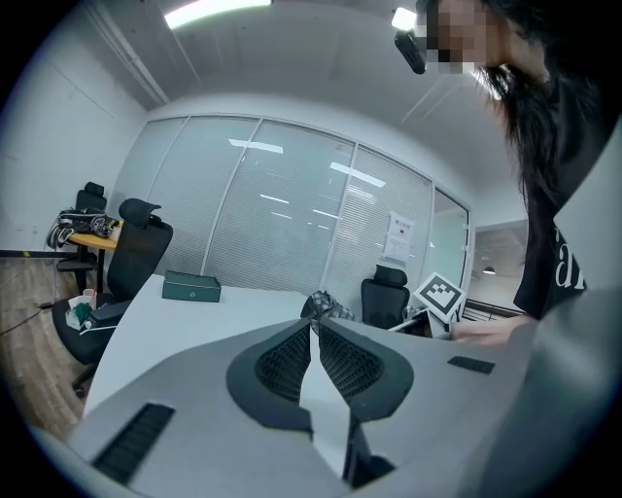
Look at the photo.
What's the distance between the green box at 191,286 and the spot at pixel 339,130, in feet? 6 feet.
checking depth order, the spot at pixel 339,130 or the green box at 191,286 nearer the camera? The green box at 191,286.
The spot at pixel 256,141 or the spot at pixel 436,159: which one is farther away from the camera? The spot at pixel 436,159.
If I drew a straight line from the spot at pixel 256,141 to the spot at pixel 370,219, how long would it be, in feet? 5 feet.
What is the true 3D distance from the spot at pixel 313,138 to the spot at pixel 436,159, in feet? 6 feet.
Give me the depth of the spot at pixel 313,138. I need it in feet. 4 feet.
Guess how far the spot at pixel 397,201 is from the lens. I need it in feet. 5 feet.
